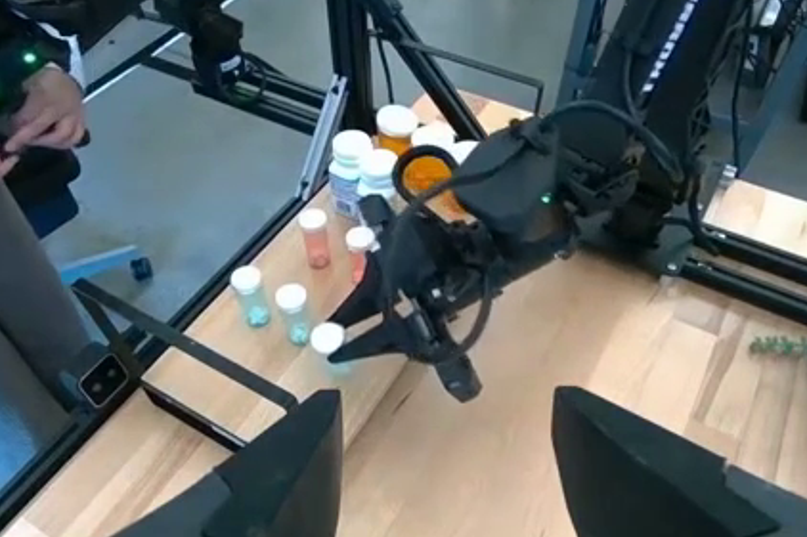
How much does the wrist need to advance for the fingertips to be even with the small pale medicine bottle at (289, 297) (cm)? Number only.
40.9
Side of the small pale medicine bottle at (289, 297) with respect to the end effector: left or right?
left
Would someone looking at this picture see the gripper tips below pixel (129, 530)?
no
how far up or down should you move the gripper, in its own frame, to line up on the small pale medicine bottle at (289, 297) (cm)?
11.6 down
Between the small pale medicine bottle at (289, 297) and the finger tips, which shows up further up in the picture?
the small pale medicine bottle at (289, 297)
